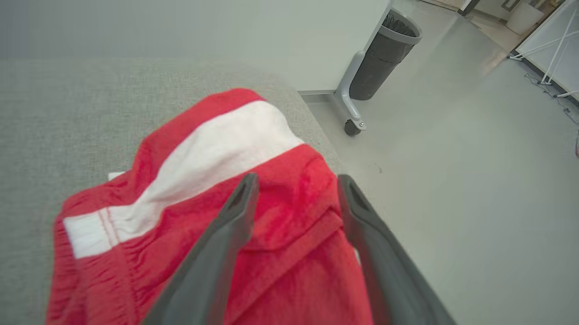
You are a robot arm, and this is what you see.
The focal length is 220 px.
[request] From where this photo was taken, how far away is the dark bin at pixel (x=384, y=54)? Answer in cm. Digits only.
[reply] 83.1
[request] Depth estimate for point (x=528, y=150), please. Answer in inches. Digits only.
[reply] 47.3
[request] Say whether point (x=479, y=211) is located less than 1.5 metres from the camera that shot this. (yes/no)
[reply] yes
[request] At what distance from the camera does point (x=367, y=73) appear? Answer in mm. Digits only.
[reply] 925
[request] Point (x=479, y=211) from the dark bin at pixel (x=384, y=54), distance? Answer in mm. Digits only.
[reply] 703
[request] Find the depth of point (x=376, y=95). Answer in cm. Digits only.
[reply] 112.2
